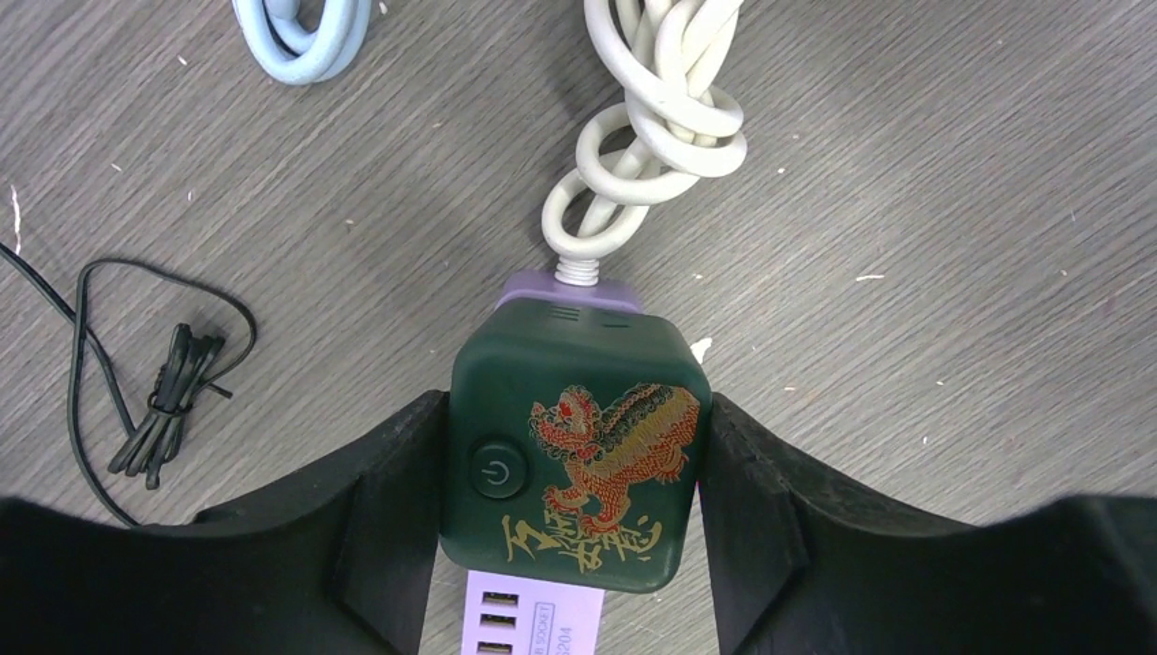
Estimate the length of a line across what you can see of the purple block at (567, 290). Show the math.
Physical size ~ 4.3 cm
Edges: (503, 287), (635, 294)
Size in pixels = sqrt((635 - 503)**2 + (294 - 287)**2) = 132 px
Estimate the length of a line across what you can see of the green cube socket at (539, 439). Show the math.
Physical size ~ 5.3 cm
Edges: (449, 426), (697, 462)
Size in pixels = sqrt((697 - 449)**2 + (462 - 426)**2) = 251 px
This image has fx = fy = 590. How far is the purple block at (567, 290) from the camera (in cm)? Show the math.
Distance from the camera = focal length * physical size / size in pixels = 590 * 4.3 / 132 = 19.2 cm
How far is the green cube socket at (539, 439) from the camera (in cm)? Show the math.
Distance from the camera = focal length * physical size / size in pixels = 590 * 5.3 / 251 = 12.5 cm
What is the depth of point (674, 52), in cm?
15.2
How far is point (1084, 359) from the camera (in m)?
0.218
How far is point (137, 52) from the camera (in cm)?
18.6
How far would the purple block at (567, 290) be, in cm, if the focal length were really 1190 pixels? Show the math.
Distance from the camera = focal length * physical size / size in pixels = 1190 * 4.3 / 132 = 38.8 cm
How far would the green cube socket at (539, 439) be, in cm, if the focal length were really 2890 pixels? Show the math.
Distance from the camera = focal length * physical size / size in pixels = 2890 * 5.3 / 251 = 61.0 cm
